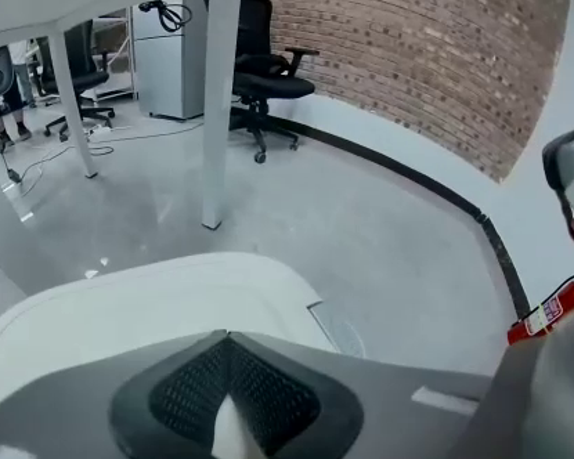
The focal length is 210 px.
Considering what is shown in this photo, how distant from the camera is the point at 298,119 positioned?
5.695ft

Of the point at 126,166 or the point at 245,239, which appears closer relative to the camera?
the point at 245,239

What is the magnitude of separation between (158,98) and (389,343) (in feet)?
6.876

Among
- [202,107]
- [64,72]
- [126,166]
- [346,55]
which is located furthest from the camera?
[202,107]

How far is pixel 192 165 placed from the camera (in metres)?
1.006

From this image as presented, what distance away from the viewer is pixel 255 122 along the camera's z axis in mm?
1291

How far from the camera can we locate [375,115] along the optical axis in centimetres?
156.5

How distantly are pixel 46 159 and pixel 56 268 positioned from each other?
1.018m

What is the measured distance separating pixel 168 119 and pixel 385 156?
184.3 cm

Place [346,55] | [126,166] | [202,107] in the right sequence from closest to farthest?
1. [126,166]
2. [346,55]
3. [202,107]

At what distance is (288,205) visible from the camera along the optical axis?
95.2 cm

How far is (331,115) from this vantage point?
64.81 inches

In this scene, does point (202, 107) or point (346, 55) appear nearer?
point (346, 55)

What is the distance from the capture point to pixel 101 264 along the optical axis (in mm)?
468

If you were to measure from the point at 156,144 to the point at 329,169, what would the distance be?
1132 millimetres

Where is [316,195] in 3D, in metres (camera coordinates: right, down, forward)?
(0.149, -0.170, 1.078)

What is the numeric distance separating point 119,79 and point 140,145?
2.070 meters

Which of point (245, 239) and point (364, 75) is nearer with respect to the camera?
point (245, 239)

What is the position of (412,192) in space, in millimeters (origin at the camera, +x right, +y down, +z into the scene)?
(926, -258, 1505)

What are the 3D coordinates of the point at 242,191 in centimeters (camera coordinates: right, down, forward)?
(-19.8, -17.7, 93.5)

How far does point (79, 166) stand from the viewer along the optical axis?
0.752 metres

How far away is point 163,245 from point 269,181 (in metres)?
0.630

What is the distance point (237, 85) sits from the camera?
0.925 meters
